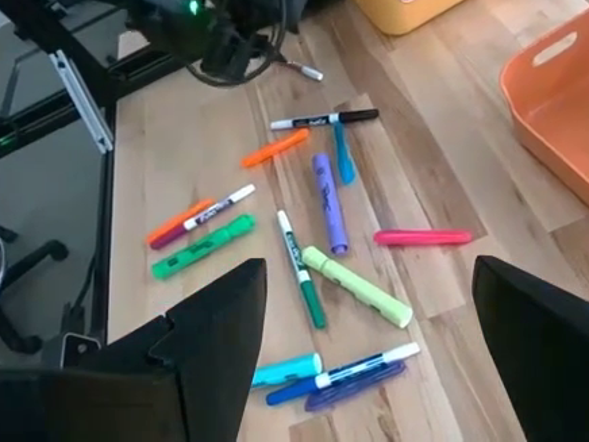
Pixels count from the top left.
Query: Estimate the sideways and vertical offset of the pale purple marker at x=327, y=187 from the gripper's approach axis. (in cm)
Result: left: 1.8 cm and down: 9.2 cm
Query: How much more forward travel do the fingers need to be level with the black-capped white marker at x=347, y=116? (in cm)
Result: roughly 41.2 cm
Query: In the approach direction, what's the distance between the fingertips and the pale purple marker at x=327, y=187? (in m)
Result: roughly 0.333 m
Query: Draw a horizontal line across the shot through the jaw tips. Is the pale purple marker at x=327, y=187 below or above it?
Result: above
